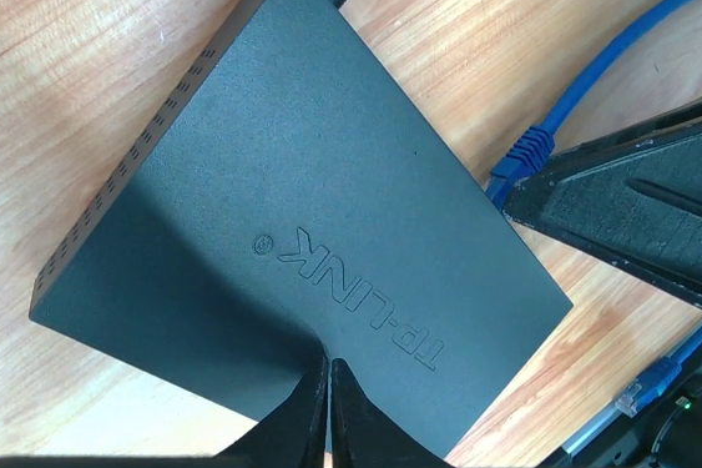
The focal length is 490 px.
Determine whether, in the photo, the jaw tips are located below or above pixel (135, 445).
above
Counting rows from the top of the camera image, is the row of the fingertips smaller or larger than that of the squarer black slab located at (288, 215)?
larger
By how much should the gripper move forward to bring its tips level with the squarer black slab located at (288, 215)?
about 1.6 centimeters
